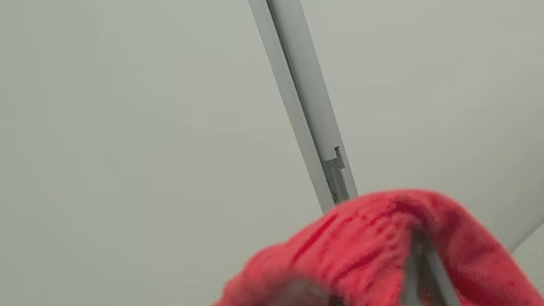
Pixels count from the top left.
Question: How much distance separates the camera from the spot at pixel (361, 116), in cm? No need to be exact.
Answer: That's 78 cm.

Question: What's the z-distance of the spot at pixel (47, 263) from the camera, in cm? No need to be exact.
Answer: I'd estimate 56 cm.

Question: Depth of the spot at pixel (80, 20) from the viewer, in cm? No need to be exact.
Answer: Roughly 58 cm.

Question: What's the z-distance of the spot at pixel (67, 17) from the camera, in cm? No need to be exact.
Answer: I'd estimate 58 cm.

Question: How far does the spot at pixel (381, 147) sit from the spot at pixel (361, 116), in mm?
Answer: That's roughly 66 mm.

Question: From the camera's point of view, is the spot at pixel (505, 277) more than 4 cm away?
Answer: yep

